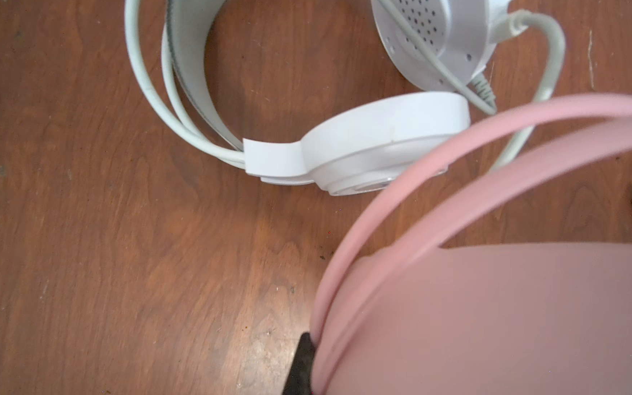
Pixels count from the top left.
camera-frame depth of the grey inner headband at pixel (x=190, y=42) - 0.169 m.
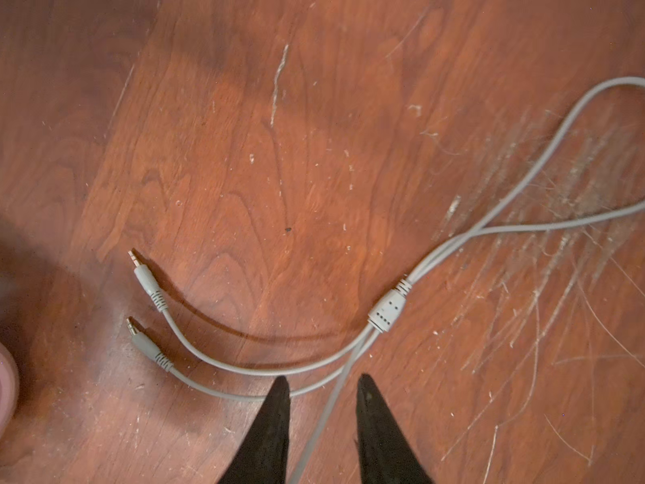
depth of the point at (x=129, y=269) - 0.200 m.
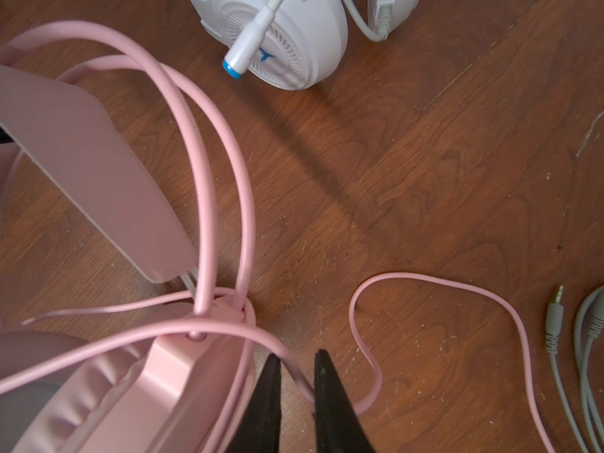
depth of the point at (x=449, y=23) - 0.216 m.
